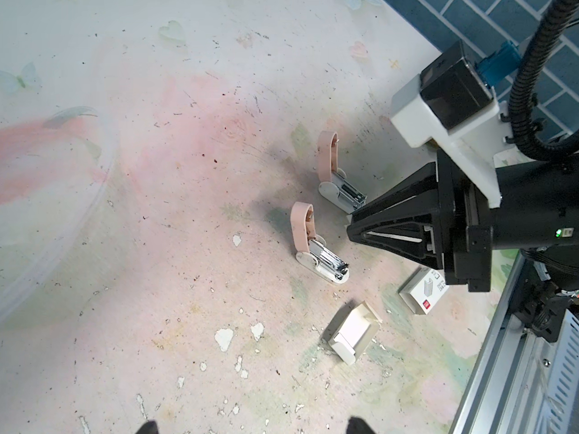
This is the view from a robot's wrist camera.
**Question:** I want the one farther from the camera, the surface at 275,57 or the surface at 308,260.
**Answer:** the surface at 275,57

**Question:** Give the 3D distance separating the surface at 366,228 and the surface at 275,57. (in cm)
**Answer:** 31.3 cm

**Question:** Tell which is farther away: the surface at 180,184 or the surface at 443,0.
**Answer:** the surface at 443,0

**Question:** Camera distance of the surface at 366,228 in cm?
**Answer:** 27.3 cm

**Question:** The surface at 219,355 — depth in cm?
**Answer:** 27.4 cm

